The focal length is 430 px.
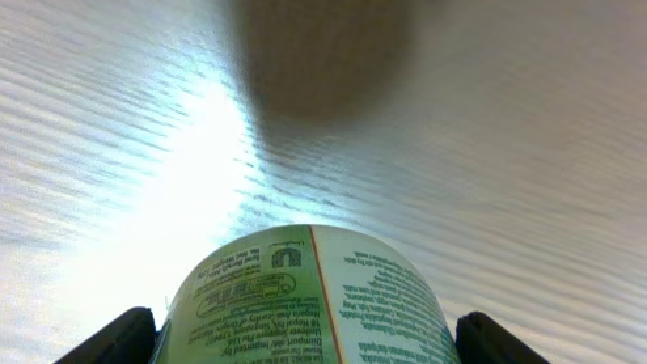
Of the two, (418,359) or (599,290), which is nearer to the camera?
(418,359)

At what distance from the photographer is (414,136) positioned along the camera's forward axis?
0.16 metres

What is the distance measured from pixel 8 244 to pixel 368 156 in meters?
0.15

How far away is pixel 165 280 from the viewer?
18.9 cm

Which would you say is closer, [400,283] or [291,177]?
[400,283]

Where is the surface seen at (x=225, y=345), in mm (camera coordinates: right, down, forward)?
(-16, 26, 67)

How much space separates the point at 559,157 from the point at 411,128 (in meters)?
0.06

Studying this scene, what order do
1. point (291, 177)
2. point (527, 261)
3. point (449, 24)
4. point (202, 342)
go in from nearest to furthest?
point (202, 342) → point (449, 24) → point (291, 177) → point (527, 261)

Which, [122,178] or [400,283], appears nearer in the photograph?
[400,283]

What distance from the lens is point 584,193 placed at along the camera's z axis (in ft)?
0.59

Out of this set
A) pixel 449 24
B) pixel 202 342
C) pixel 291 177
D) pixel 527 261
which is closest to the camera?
pixel 202 342

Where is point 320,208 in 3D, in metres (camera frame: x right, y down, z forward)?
(-0.002, 0.011, 0.176)

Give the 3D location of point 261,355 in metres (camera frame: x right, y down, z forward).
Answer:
(-0.009, 0.026, 0.064)

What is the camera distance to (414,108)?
0.16 meters

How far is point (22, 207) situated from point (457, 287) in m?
0.19

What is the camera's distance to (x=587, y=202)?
0.598 feet

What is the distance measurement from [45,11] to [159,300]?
0.13m

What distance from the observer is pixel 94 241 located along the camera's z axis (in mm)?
177

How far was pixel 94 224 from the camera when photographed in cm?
17.3

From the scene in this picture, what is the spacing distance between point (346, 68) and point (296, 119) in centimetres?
2.6

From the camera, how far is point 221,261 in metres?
0.09

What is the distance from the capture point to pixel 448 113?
0.16 meters

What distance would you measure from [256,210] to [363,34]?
8.0cm
